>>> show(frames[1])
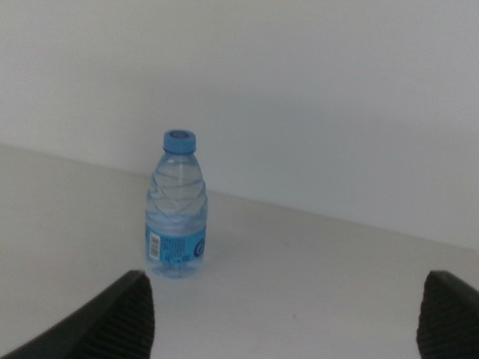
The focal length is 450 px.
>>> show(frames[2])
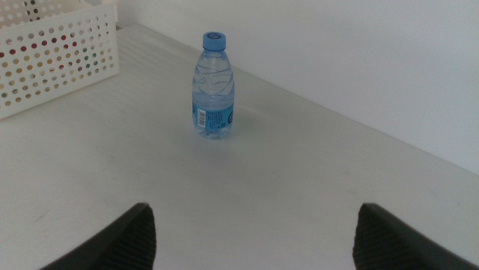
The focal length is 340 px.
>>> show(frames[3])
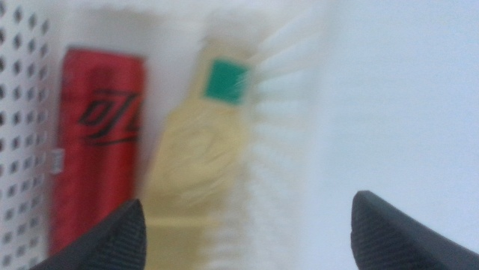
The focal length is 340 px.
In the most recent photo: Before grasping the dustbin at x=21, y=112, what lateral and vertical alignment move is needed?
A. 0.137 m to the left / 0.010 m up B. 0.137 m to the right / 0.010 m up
A
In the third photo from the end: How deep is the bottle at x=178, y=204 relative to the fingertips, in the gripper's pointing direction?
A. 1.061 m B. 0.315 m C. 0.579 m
B
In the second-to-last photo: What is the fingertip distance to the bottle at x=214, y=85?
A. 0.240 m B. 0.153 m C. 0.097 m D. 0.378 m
D
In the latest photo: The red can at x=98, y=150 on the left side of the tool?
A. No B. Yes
B
